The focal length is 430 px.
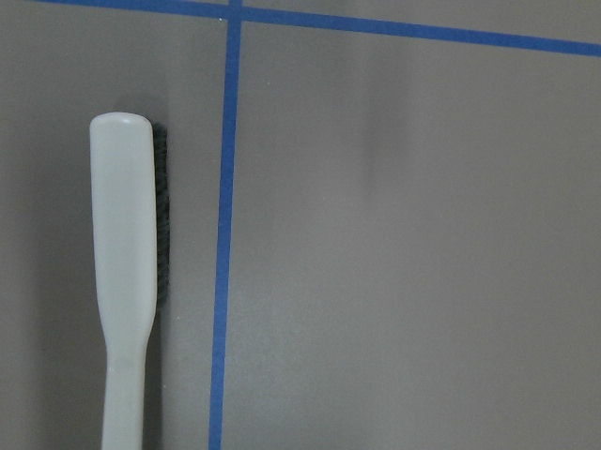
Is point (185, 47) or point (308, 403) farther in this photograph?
point (308, 403)

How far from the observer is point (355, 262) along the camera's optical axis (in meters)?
0.343

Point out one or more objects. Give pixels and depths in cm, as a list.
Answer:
- brush [123,262]: 28.9 cm

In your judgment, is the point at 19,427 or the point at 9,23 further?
the point at 19,427

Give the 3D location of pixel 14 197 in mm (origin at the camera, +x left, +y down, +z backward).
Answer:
(209, -19, -315)

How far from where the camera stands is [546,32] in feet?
1.110

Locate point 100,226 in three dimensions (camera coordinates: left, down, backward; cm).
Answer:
(13.2, 0.2, -28.5)

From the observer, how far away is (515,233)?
35.2 cm

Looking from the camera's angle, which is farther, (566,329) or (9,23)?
(566,329)

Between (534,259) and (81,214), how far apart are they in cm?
35.8

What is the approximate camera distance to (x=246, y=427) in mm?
348

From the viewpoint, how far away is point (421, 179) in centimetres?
34.1

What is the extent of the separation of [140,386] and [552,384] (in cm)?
33.4

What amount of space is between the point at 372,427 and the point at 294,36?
317 mm

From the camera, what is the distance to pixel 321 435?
355mm

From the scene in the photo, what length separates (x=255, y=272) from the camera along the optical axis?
337 mm

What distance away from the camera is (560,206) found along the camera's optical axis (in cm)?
35.3

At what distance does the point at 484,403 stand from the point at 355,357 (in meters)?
0.119
